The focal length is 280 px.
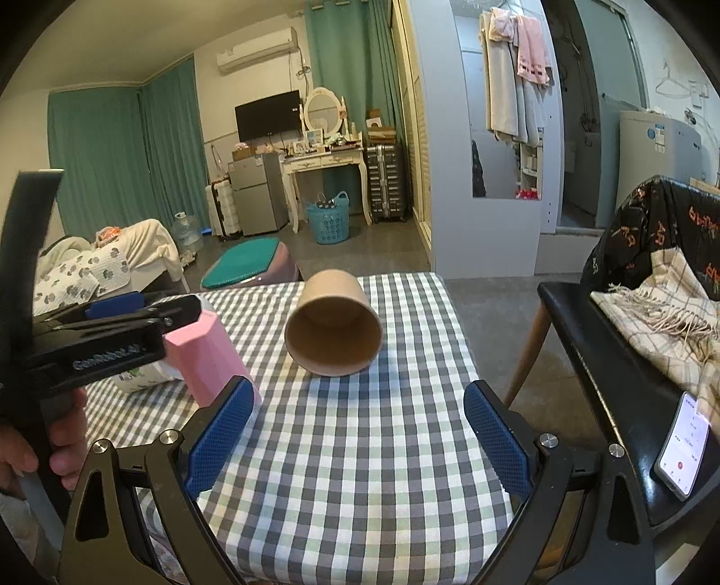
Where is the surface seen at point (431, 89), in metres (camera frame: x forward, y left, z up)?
(0.933, -0.318, 0.946)

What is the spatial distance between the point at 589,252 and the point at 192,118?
13.487ft

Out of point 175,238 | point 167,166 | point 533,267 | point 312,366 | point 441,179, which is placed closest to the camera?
point 312,366

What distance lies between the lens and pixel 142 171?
8.205 ft

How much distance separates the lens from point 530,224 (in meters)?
1.22

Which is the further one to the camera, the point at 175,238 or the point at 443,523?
the point at 175,238

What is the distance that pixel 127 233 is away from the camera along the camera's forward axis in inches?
47.24

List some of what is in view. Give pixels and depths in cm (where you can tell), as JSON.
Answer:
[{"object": "brown cup", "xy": [335, 327], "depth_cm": 31.9}, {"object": "black chair", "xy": [630, 382]}, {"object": "phone", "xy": [684, 446]}, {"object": "pink cup", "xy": [209, 356], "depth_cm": 19.6}]

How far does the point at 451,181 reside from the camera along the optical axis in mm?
1165

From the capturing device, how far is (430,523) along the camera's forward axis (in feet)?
0.44

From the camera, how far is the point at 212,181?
109.40 inches

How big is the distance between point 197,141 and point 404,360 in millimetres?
3649

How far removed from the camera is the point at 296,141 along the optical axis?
2469 mm

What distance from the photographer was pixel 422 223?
1972 millimetres

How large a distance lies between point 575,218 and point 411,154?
1.38m

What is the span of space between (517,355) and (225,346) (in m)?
1.03

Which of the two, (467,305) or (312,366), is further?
(467,305)

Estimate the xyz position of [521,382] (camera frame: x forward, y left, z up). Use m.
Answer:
(0.593, -0.407, -0.200)
